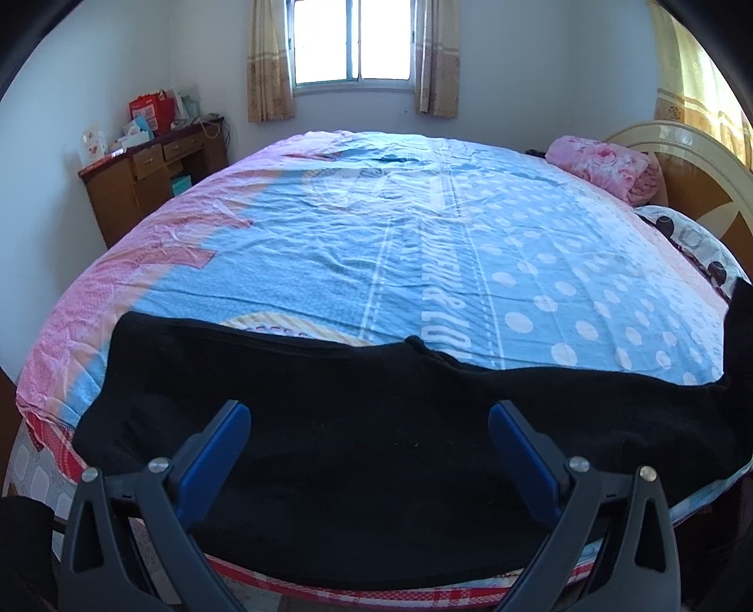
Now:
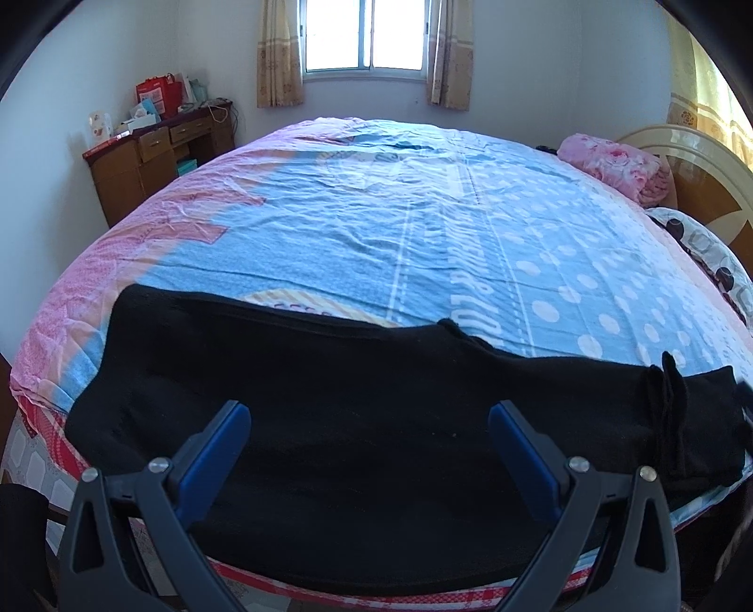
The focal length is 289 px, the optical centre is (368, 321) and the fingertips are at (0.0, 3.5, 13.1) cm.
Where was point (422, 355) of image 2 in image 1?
[387, 372]
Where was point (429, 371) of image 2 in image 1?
[394, 387]
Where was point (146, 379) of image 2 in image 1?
[143, 396]
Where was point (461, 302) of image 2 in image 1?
[431, 318]
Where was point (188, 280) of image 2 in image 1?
[180, 304]
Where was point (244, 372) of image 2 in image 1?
[228, 390]
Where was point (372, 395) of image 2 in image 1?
[340, 409]
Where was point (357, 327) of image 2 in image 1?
[328, 348]
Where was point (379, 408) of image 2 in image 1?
[346, 421]
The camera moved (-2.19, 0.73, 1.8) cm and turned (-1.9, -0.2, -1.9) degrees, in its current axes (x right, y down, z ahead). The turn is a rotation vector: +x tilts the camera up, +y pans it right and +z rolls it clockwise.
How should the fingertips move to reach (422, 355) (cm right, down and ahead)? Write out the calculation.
Match in image 1: (387, 372)
Lens distortion: small
With the camera's turn undone = (387, 372) rotated by (1.9, 0.2, 1.9) degrees = (386, 363)
Parallax in x = 386 - 422 = -36 px
Pixels from centre = 386 - 368 = 18 px
Depth = (focal length * move right - pixels from centre * move ahead) / parallax = (289 * (-2.19) - 18 * 1.8) / (-36) = (-632.91 - 32.4) / (-36) = -665.31 / (-36) = 18.5 cm
Right of the camera = (x - centre x) * depth / focal length = (422 - 368) * 18.5 / 289 = 3.5 cm
Down from the camera = (y - centre y) * depth / focal length = (355 - 321) * 18.5 / 289 = 2.2 cm
From the fingertips = (right, down, depth) - fingertips = (3.5, 2.2, 18.5) - (0.0, 3.5, 13.1) = (3.5, -1.3, 5.4) cm
Between the fingers? no
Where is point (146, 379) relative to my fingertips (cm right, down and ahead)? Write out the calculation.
Match in image 1: (143, 396)
Lens distortion: too large to triangulate
Estimated depth ≈ 13.9 cm
Right of the camera ≈ -13.9 cm
Down from the camera ≈ 3.6 cm
From the fingertips = (right, down, depth) - fingertips = (-13.9, 3.6, 13.9) - (0.0, 3.5, 13.1) = (-13.9, 0.1, 0.8) cm
Between the fingers? no
